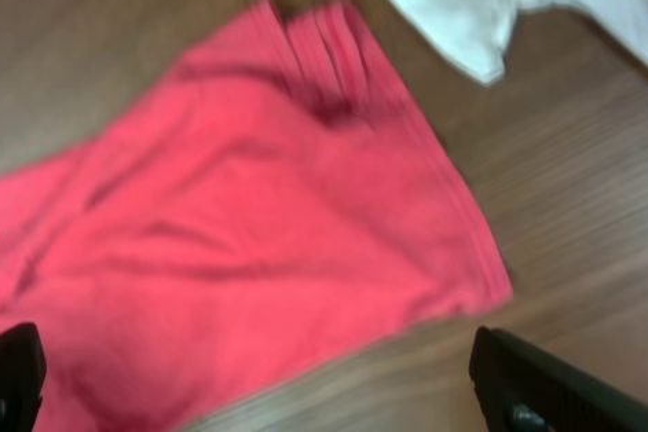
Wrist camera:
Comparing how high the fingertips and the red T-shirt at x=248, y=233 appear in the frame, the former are lower.
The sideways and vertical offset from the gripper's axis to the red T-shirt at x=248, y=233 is 1.7 centimeters to the left and 11.7 centimeters down.
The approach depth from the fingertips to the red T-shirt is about 24.4 centimeters.
